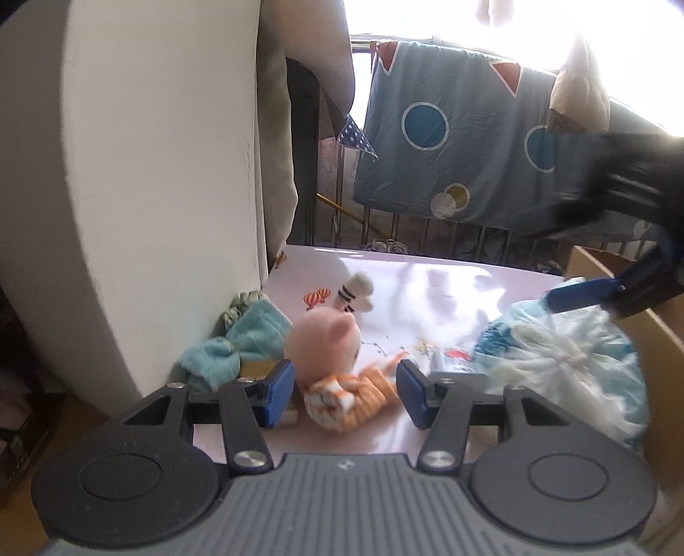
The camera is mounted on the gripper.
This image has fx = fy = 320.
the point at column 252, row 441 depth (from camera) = 7 cm
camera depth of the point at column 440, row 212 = 146 cm
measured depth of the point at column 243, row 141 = 38 cm
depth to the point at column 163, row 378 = 28 cm
